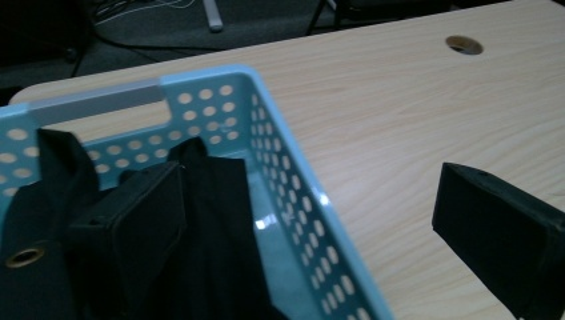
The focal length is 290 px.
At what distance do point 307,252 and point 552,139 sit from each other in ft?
0.959

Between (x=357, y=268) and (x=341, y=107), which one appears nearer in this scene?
(x=357, y=268)

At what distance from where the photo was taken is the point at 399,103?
0.317 metres

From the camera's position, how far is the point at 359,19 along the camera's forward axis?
0.979 metres

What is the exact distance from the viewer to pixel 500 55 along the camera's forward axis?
38.6cm

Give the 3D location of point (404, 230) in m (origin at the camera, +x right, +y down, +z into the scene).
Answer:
(0.095, 0.054, 0.224)

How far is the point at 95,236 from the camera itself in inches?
2.29

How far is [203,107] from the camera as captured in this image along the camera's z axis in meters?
0.218

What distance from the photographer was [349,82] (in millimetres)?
337

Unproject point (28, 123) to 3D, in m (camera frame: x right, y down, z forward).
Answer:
(-0.159, -0.023, 0.180)

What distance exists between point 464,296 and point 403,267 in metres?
0.042

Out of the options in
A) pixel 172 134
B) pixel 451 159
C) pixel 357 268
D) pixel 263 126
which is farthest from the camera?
pixel 451 159

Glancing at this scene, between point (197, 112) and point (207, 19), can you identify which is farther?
point (207, 19)

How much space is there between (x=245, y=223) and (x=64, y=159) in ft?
0.364

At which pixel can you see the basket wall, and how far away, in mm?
[287,194], 190 mm

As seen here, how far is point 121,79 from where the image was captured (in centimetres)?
32.7

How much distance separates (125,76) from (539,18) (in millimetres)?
612

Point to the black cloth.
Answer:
(215, 227)

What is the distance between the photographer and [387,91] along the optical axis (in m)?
0.329
